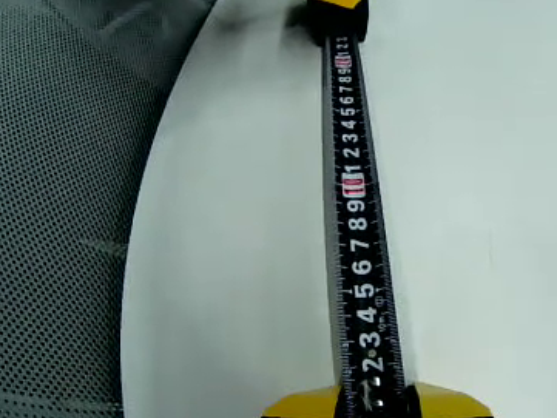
The camera sees the numbered blade at pixel [357, 209] at a depth of 0.14m.
The camera sees the spot at [421, 88] at a depth of 0.18m.
The camera sees the spot at [525, 159] at a depth of 0.14m.
The camera sees the spot at [202, 93] at a depth of 0.24m.
